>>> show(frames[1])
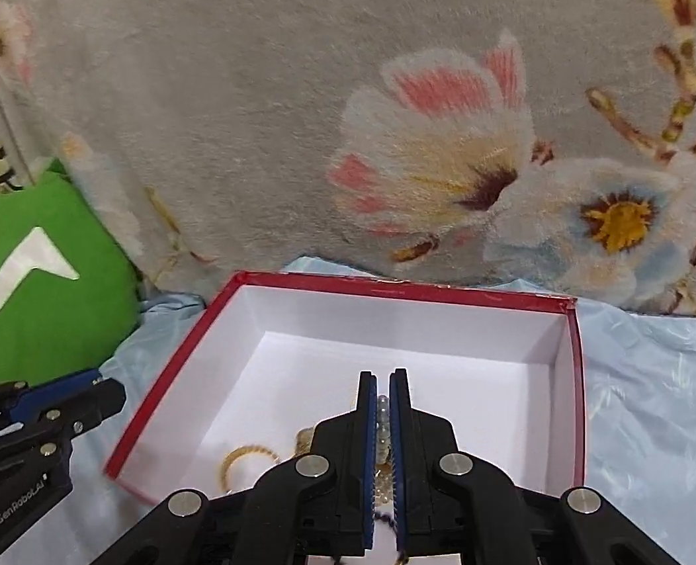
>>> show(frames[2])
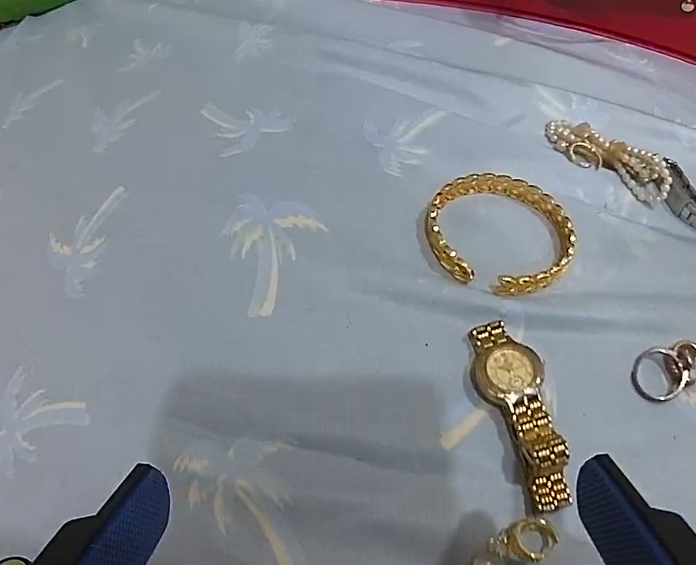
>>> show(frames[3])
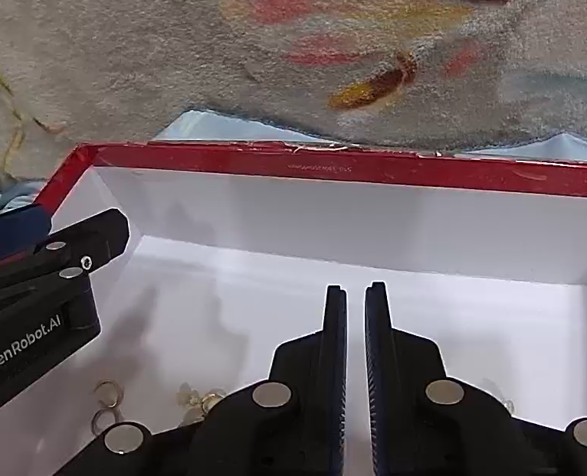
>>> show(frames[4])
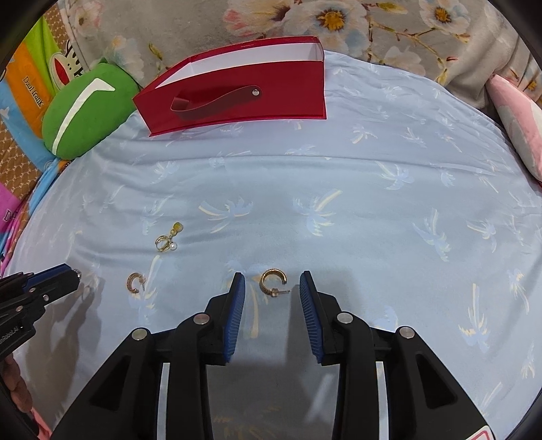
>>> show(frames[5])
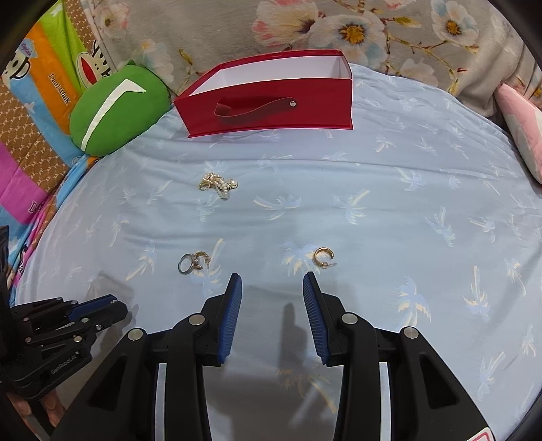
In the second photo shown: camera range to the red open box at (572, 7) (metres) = 0.274
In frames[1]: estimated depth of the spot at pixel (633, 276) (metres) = 0.331
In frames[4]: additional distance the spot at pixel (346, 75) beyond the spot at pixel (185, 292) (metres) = 0.205
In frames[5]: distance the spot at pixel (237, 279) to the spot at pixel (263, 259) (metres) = 0.072
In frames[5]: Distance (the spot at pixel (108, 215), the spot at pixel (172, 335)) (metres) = 0.322
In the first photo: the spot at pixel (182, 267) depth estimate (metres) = 0.515
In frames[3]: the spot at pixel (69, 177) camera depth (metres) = 0.269
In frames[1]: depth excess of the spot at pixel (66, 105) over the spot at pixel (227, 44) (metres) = 0.079
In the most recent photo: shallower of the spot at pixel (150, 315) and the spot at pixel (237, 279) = spot at pixel (237, 279)
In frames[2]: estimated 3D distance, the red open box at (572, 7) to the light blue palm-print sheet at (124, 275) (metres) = 0.312
